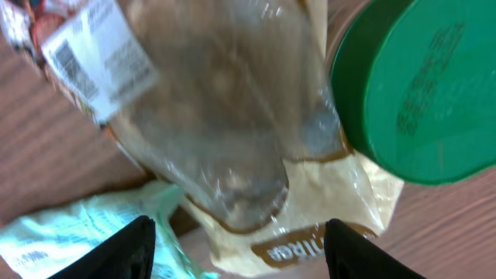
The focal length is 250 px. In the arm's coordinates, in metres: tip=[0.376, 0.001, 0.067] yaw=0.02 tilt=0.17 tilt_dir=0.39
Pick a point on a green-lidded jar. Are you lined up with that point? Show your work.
Green-lidded jar: pixel (412, 60)
Going straight down, the gripper lands at: (234, 179)
Error right in the picture ≈ 0.045 m
Error up in the picture ≈ 0.062 m
Picture right, in the arm's axes = (cos(yaw), sin(yaw)) = (cos(0.02), sin(0.02)) = (1.000, 0.020)
Picture up, in the arm's axes = (-sin(yaw), cos(yaw)) = (-0.020, 1.000)
Move = error right × picture right + error up × picture up = 0.045 × (1.000, 0.020) + 0.062 × (-0.020, 1.000) = (0.044, 0.063) m
Goal = tip + move = (0.376, 0.001) + (0.044, 0.063) = (0.420, 0.064) m
Distance to move = √(0.044² + 0.063²) = 0.077 m
Lined up (within 0.02 m)? 0.077 ≥ 0.02, so no
